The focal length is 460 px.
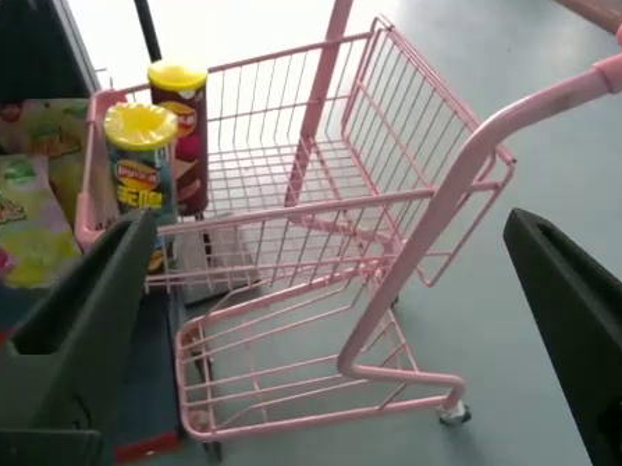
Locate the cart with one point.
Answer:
(504,120)

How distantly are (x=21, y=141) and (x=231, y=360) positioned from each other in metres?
0.708

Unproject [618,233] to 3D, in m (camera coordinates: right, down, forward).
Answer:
(0.995, 0.001, 1.513)

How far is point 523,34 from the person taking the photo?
8.304 feet

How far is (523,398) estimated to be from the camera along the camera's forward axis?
3.749 feet

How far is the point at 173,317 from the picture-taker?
110.7 cm

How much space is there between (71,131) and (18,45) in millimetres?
134

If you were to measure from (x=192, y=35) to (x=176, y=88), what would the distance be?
206.5 centimetres

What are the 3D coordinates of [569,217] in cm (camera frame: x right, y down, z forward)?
(85.8, -5.0, 154.6)

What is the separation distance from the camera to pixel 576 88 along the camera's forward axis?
411 millimetres

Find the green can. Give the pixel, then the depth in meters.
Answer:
[139, 163], 0.442 meters

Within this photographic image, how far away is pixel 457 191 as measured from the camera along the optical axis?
45.9 centimetres

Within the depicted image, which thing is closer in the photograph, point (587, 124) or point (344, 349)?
point (344, 349)

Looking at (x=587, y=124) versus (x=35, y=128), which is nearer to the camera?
(x=35, y=128)

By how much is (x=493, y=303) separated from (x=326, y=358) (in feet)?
1.662

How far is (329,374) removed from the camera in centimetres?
114.4

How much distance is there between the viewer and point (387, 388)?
112.3 cm

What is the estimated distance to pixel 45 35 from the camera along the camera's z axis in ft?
2.119

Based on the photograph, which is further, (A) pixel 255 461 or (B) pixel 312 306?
(B) pixel 312 306
